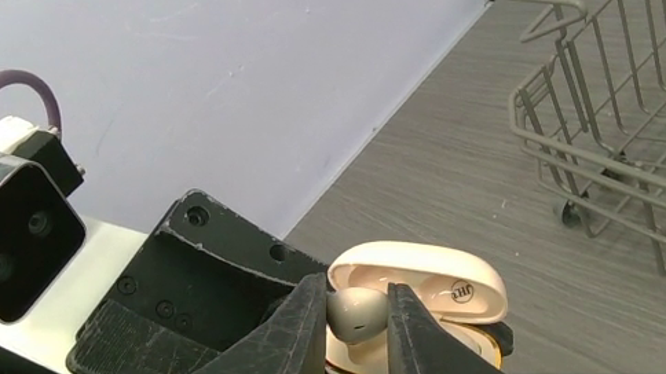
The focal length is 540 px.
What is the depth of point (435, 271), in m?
0.149
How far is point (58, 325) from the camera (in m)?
0.176
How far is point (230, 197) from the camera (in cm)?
69.8
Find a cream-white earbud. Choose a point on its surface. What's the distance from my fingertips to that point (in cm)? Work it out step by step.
Where the fingertips would meet: pixel (355, 298), depth ≈ 14.9 cm
Cream-white earbud: pixel (359, 311), depth ≈ 14.5 cm
Ahead = object depth − fingertip depth = 14.5 − 14.9 = -0.4 cm
Right of the fingertips ≈ 0.1 cm
Down from the fingertips ≈ 0.3 cm
Total distance = √(ahead² + right² + down²) = √((-0.4)² + 0.1² + 0.3²) = 0.5 cm
